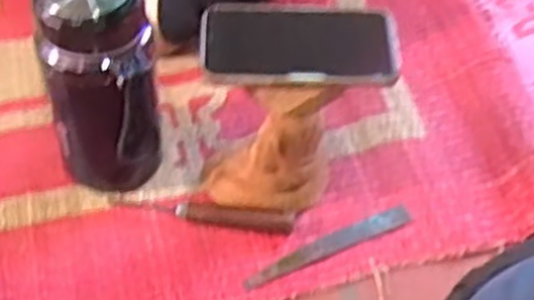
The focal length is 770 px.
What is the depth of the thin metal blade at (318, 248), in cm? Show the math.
Endpoints: (245, 281), (408, 212)
Actual size ≈ 16.2 cm
Size in pixels = √((408 - 245)² + (281 - 212)²) = 177 px
Distance = focal length · actual size / size in pixels = 770 · 16.2 / 177 = 70.5 cm
